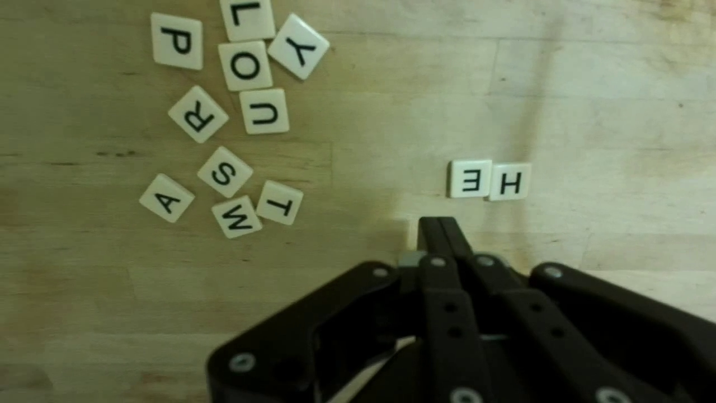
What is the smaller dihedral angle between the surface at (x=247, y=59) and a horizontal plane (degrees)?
0 deg

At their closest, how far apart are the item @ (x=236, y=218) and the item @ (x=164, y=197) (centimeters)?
1 cm

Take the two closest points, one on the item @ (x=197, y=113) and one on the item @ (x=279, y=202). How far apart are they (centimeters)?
3 cm

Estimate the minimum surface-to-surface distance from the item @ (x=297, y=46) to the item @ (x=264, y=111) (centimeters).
1 cm

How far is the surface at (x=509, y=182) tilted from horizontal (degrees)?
6 deg

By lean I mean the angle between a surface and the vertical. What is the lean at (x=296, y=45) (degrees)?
89 deg

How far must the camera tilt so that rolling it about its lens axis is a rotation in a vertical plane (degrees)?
63 deg

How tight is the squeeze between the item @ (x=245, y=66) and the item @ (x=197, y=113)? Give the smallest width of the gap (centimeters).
1 cm

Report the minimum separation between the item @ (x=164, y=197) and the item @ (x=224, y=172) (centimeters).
1 cm

